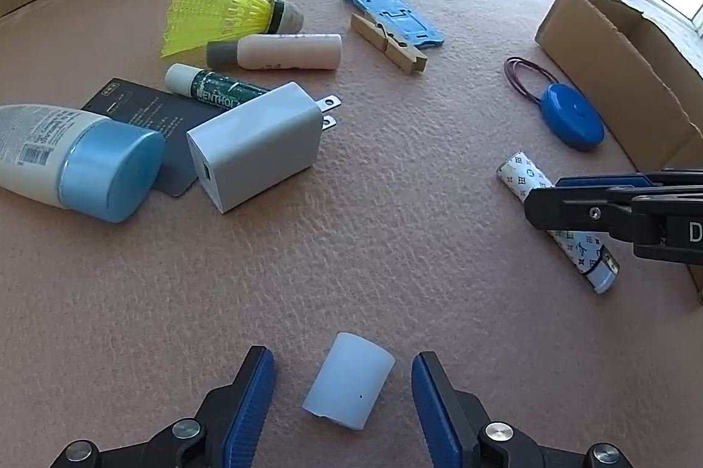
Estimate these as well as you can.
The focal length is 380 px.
**Would you mind estimating how wide the small white cylinder at x=345, y=389 is? Use cm. Tell me briefly.**
I'd estimate 2.1 cm.

**Taking depth into account, what's the distance between the dark card at x=128, y=102 and the small white cylinder at x=345, y=389? Use cm. Tell me briefly.**
Close to 17.5 cm.

